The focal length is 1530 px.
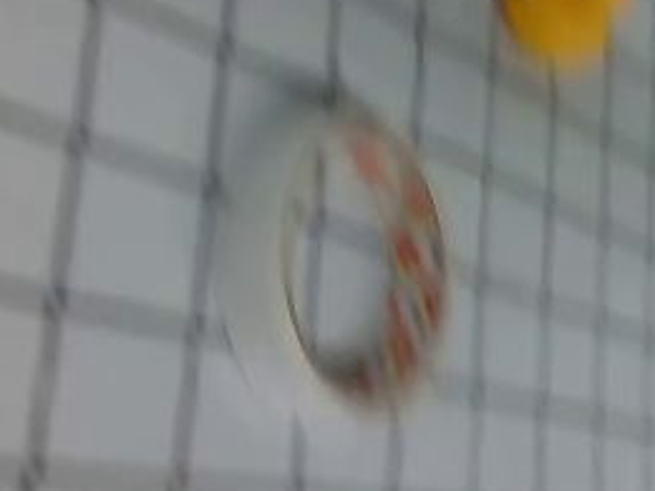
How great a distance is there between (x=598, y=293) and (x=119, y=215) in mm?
262

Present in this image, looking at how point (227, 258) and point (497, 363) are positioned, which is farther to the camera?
point (497, 363)

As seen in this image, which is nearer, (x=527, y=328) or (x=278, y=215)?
(x=278, y=215)

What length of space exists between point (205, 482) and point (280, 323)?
0.044m

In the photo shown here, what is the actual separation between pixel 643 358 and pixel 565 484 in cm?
8.8

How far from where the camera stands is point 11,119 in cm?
35.5

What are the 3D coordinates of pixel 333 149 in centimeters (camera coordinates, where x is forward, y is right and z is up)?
(43.7, 0.2, 2.7)

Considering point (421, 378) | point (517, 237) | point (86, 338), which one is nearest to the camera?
point (86, 338)

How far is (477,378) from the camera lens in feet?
1.668

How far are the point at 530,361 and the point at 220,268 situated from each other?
0.172 m

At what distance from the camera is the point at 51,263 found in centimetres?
36.1

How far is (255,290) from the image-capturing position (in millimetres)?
398

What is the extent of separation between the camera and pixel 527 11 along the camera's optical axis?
537mm

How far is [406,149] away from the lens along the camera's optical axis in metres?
0.458

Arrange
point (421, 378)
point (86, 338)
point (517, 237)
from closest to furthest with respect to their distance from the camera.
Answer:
point (86, 338) < point (421, 378) < point (517, 237)

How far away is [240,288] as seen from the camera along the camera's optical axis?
0.401 metres

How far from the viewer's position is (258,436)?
0.413 metres

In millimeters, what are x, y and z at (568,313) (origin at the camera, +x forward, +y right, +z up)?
(568, 89, -26)

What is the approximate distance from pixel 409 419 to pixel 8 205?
0.165m

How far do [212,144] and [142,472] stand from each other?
0.285 ft

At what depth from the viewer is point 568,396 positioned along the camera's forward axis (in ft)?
1.845

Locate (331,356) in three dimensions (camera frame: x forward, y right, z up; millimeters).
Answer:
(436, 1, -31)

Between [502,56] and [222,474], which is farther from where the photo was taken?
[502,56]
